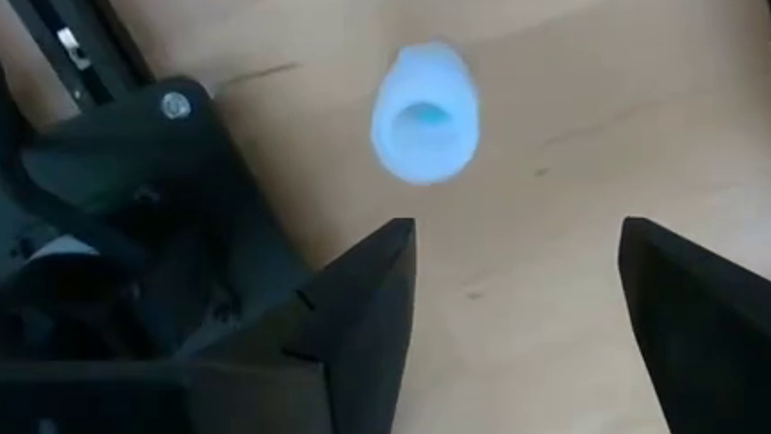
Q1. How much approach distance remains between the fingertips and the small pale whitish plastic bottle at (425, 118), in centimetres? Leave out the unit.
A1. 6.3

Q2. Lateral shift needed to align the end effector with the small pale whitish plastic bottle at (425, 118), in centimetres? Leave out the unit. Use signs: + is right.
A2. -2.1

